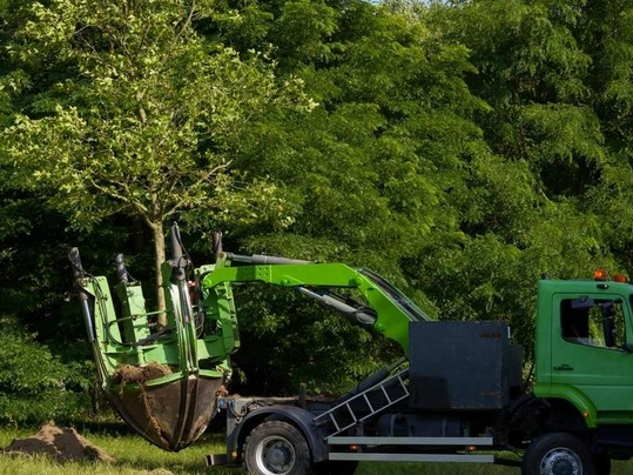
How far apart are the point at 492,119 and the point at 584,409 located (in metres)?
17.0

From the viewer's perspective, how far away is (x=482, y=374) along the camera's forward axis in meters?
17.5

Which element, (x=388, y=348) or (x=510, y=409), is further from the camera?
(x=388, y=348)

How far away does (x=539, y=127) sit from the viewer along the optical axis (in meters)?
32.2

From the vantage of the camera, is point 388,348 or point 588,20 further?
point 588,20

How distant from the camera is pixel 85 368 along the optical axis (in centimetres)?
2678

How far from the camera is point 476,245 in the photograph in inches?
1098

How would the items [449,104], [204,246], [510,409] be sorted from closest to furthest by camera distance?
[510,409] < [204,246] < [449,104]

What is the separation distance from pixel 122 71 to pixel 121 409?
23.3 ft

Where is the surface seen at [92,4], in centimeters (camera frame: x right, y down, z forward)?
(-401, -417, 2376)

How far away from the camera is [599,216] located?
3130 centimetres

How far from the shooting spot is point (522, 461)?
17.2 meters

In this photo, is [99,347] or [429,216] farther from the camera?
[429,216]

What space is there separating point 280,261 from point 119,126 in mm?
4791

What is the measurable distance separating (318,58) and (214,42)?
394 centimetres

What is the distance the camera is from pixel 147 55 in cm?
2329

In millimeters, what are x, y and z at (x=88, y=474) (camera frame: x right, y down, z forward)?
(-3075, 3194, 17931)

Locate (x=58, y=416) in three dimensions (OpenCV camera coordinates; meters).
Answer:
(-5.23, 3.63, 26.88)

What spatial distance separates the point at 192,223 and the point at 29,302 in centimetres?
497

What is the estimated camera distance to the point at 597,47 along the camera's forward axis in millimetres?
33346

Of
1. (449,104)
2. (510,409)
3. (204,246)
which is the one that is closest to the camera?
(510,409)

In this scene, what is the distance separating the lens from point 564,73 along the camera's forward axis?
3248cm

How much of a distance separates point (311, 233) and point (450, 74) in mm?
7413
